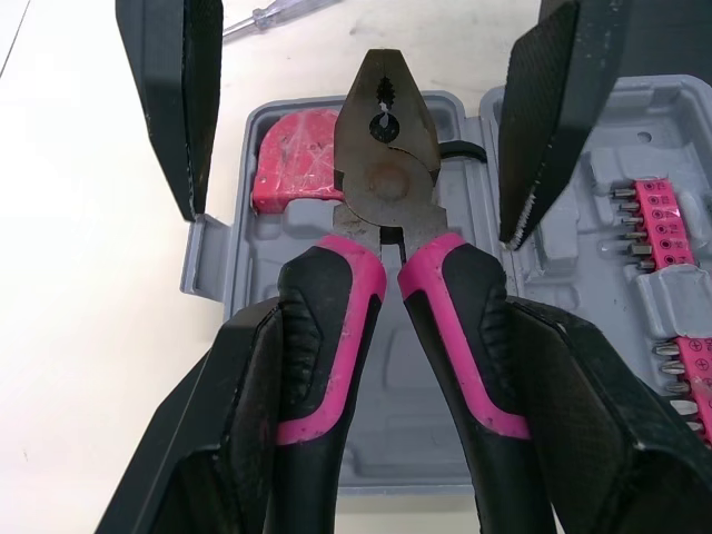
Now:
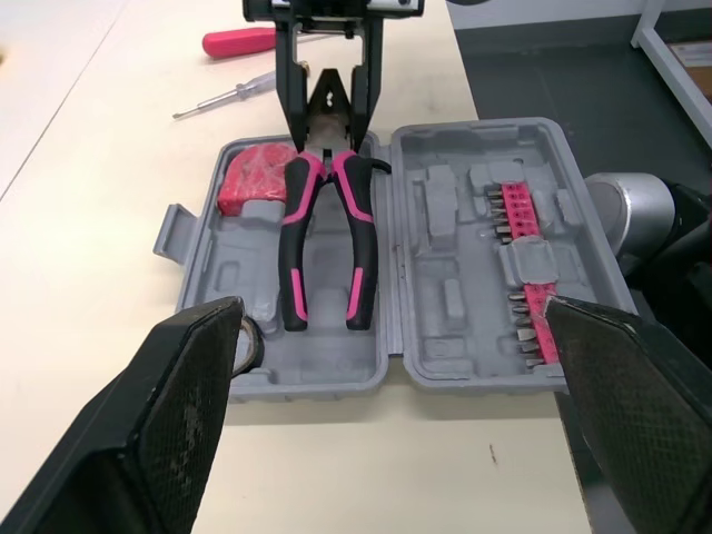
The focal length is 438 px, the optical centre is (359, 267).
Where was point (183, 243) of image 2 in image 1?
[216, 269]
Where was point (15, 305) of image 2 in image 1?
[5, 339]
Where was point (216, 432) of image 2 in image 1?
on the gripper
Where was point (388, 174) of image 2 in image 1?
[483, 162]
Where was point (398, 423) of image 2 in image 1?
hidden
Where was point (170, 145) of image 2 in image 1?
hidden
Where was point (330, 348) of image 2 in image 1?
[424, 417]
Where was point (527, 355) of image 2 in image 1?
hidden
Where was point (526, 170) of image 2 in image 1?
[662, 155]
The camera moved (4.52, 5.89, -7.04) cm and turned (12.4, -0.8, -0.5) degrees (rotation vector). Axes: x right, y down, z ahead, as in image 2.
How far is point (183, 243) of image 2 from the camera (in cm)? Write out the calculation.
In image 1: (216, 269)
Lens distortion: small
With the camera's turn undone = (216, 269) rotated by (-12.4, 0.8, 0.5) degrees = (219, 364)
Shift in y = 364 - 243 = 121 px
Pixels from centre = 364 - 267 = 97 px
Depth = (focal length * move down - pixels from centre * move ahead) / shift = (438 * 5.89 - 97 * (-7.04)) / 121 = (2579.82 - (-682.88)) / 121 = 3262.7 / 121 = 27.0 cm
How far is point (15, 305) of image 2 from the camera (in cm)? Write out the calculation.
In image 1: (5, 339)
Lens distortion: too large to triangulate
Depth ~ 28.6 cm
